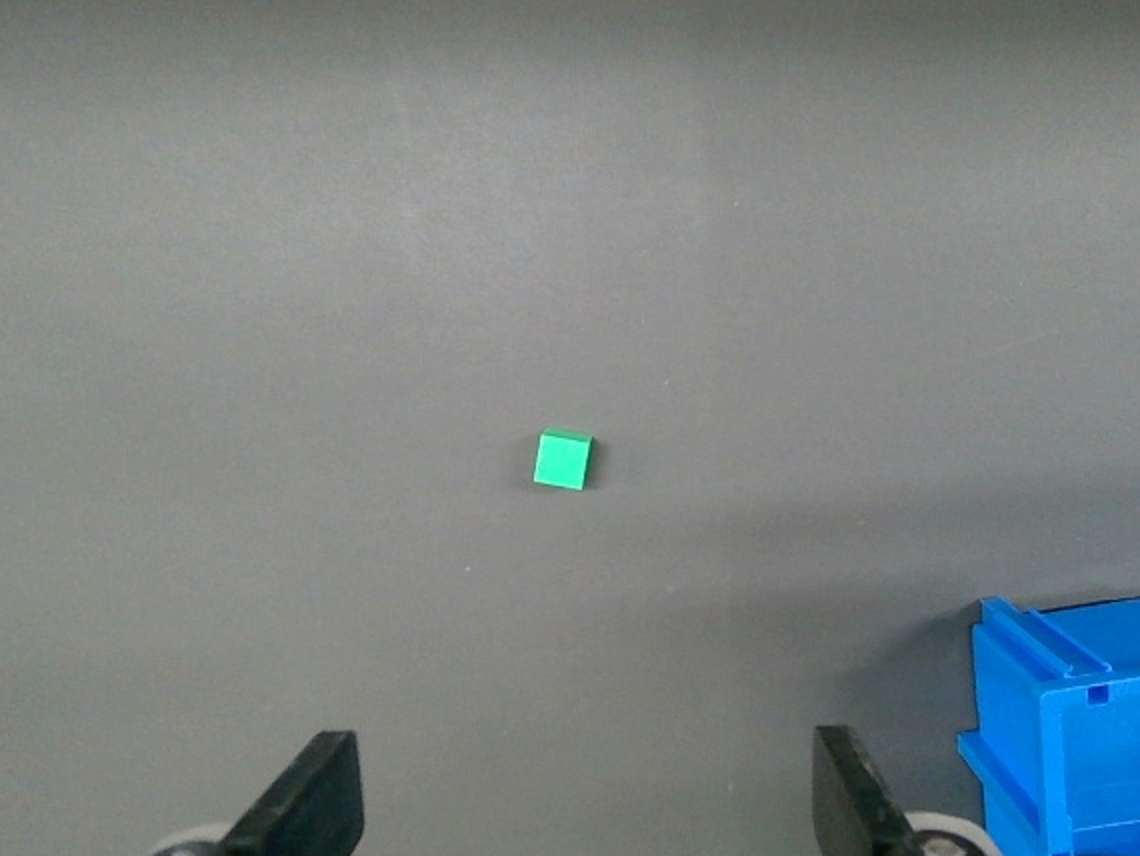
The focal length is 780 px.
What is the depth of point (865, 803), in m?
0.120
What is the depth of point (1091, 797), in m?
0.643
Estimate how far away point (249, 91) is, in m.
0.536
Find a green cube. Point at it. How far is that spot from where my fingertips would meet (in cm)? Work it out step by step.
Where the fingertips would meet: at (589, 779), depth ≈ 16.4 cm
Green cube: at (563, 461), depth ≈ 55.8 cm
Ahead = object depth − fingertip depth = 55.8 − 16.4 = 39.4 cm
Right of the fingertips ≈ -4.4 cm
Down from the fingertips ≈ -8.1 cm
Distance = √(ahead² + right² + down²) = √(39.4² + (-4.4)² + (-8.1)²) = 40.5 cm
